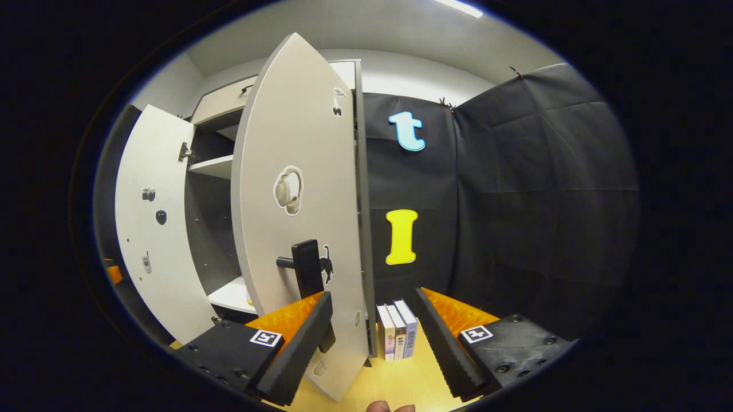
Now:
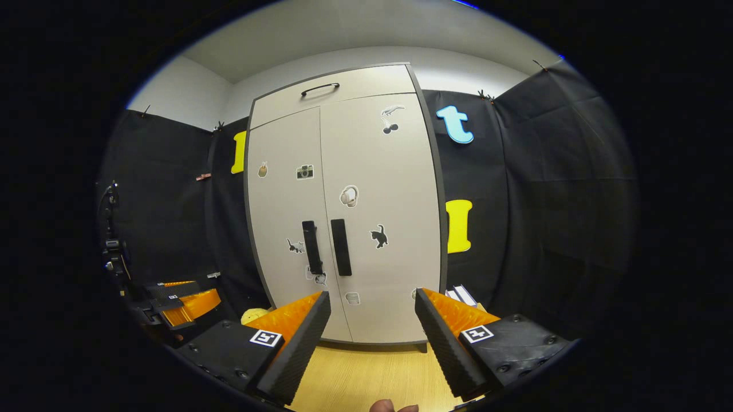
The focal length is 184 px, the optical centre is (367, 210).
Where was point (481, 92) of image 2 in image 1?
[442, 100]
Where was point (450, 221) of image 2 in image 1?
[393, 232]
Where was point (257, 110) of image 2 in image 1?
[201, 106]
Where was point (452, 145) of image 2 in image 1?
[401, 152]
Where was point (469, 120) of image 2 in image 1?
[424, 127]
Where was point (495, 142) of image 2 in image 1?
[449, 151]
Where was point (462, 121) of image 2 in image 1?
[416, 128]
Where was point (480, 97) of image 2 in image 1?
[440, 105]
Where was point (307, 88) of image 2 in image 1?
[248, 84]
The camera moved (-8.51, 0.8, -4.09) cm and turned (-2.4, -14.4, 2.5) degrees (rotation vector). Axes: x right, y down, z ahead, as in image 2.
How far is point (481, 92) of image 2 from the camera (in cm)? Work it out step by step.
In image 1: (442, 100)
Lens distortion: too large to triangulate
Estimated depth ≈ 84.7 cm
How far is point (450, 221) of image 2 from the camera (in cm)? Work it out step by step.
In image 1: (393, 232)
Lens distortion: small
Corrected for the turn = (393, 232) rotated by (2.4, 14.4, -2.5) degrees = (444, 223)
Disparity in x = 444 - 450 = -6 px, too small to triangulate
Estimated depth ≈ 92.3 cm
